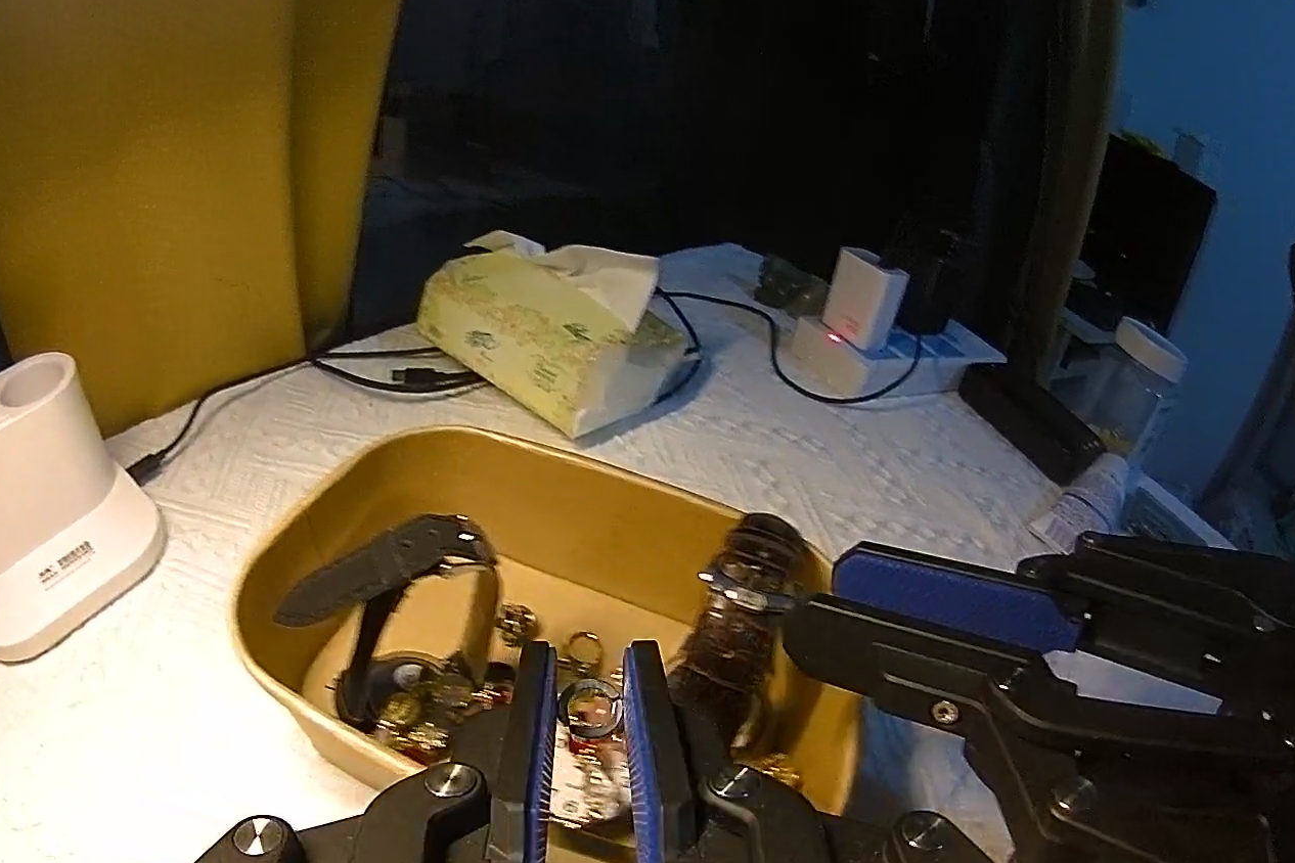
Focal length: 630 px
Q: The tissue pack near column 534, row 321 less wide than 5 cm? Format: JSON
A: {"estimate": false}
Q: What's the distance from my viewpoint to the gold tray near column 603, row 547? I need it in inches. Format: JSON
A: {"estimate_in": 8.6}
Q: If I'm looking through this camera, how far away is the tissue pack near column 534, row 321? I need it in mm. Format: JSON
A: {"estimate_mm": 287}
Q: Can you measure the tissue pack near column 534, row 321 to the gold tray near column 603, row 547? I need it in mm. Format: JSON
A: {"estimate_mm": 124}
